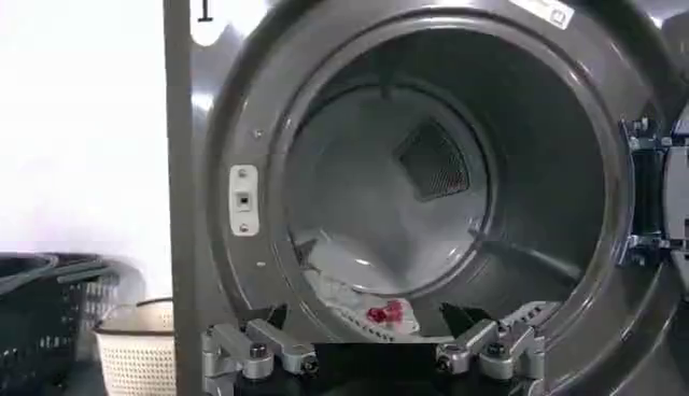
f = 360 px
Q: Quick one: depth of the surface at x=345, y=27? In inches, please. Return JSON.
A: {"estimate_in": 6.8}
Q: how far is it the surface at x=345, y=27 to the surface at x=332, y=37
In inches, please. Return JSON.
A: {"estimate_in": 0.3}
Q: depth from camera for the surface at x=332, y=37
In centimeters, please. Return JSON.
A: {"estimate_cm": 17.3}
